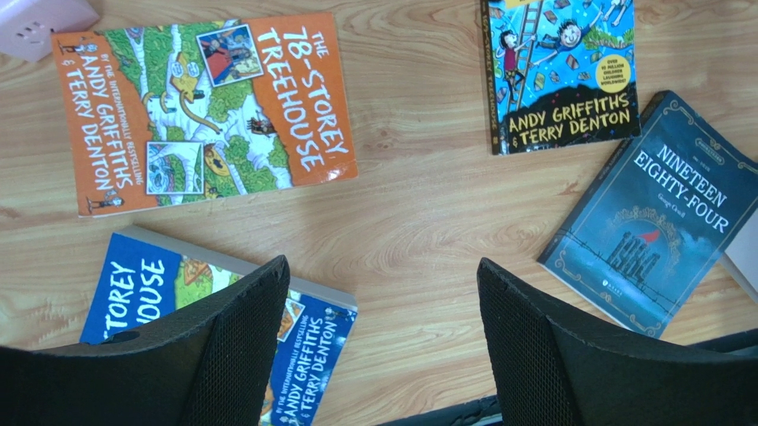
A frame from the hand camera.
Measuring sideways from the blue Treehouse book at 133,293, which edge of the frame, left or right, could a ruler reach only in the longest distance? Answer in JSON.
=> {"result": "right"}
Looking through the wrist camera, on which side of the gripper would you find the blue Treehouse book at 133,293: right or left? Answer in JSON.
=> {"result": "left"}
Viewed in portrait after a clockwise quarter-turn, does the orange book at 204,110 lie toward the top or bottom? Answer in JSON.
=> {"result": "top"}
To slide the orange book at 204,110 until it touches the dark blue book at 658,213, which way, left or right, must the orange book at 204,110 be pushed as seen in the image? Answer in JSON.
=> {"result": "right"}
